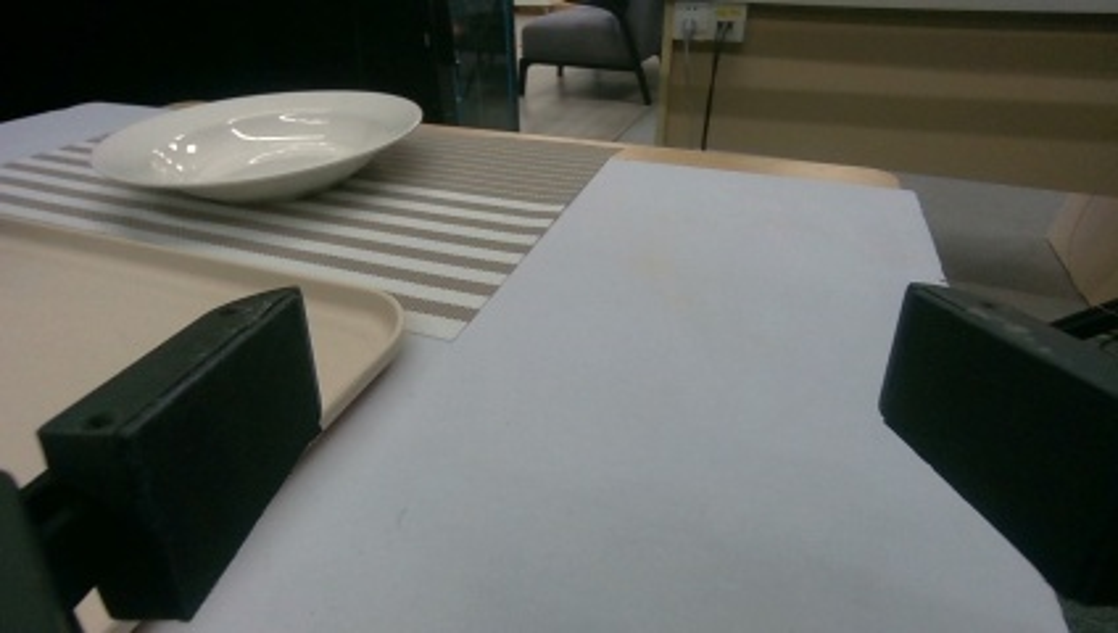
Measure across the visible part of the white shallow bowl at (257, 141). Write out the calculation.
Physical span ≈ 19.5 cm
Edges: (90, 160), (406, 136)
Span in pixels = √((406 - 90)² + (160 - 136)²) = 317 px
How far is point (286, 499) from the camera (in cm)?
18.4
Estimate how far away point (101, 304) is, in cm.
27.5
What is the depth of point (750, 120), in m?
1.472
